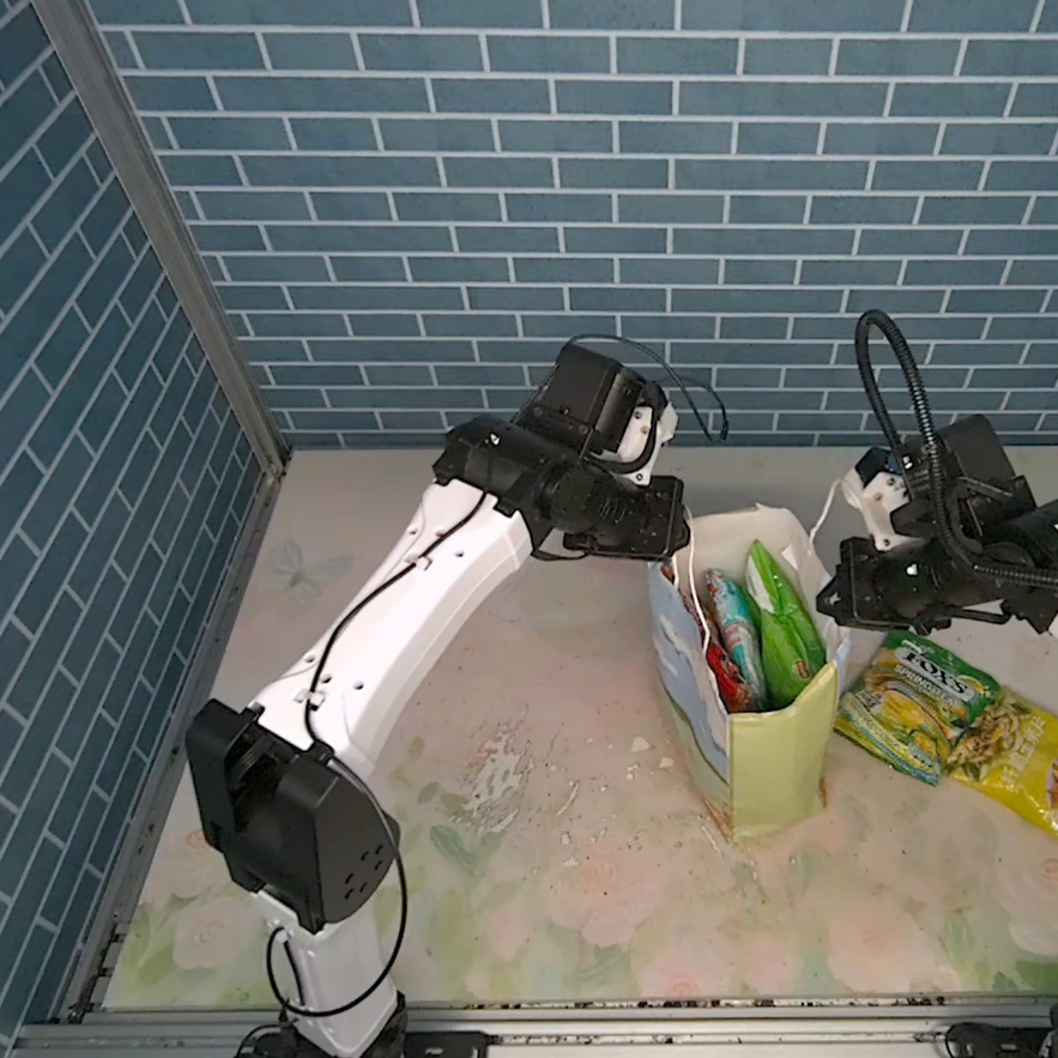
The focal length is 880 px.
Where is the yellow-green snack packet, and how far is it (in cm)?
(1013, 750), 91.3 cm
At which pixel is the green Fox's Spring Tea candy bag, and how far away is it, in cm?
(907, 713), 94.0 cm
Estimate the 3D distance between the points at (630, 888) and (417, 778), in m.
0.253
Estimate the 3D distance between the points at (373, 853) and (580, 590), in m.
0.591
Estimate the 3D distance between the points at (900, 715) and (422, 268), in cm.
74.7
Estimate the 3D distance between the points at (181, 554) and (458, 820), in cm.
47.4
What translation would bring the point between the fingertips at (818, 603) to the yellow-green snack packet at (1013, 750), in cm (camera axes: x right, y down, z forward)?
22.5, 16.4, 13.7
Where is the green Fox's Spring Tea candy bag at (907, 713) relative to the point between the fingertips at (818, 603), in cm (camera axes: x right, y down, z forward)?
12.3, 13.1, 16.3
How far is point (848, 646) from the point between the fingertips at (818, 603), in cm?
6.0
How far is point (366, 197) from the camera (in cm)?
97.3
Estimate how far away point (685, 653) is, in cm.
78.7
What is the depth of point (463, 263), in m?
1.042
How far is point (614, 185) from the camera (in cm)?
96.7
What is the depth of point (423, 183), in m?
0.969
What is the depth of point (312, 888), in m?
0.471
